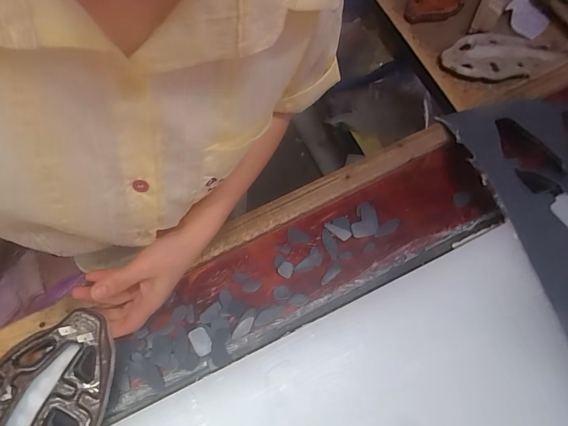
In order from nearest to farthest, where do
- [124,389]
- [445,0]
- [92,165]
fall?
[92,165] < [124,389] < [445,0]

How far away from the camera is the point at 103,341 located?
0.328m

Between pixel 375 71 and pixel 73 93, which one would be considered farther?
pixel 375 71

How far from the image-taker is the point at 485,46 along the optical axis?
2.739 feet

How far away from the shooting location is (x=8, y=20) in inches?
5.30

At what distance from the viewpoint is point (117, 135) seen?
0.224m

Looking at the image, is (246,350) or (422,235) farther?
(422,235)

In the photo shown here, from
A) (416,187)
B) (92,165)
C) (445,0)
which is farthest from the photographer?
(445,0)

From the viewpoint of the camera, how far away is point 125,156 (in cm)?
23.9

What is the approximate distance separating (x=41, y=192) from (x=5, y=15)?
11.6 cm

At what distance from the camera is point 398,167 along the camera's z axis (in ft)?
1.664

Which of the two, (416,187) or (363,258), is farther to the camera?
(416,187)

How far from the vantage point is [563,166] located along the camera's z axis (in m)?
0.524

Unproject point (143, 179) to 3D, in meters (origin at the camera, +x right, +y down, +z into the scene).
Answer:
(-0.104, -0.024, 0.259)

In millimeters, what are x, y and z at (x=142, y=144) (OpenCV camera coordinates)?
(-96, -45, 237)

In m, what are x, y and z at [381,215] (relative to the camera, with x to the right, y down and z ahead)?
(0.125, 0.005, 0.483)

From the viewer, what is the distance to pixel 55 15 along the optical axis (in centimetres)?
14.8

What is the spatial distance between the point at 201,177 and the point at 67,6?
15.5cm

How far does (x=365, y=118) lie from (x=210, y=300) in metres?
1.051

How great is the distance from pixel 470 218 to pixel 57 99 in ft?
1.561

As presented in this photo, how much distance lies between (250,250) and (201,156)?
191mm

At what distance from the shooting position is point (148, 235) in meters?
0.331

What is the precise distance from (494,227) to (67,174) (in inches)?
18.29
